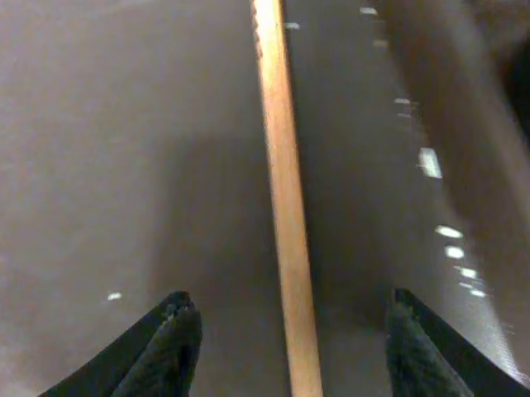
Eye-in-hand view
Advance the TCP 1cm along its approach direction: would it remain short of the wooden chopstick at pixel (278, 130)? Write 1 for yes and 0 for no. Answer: 1
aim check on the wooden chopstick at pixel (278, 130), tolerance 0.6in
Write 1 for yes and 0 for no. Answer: 0
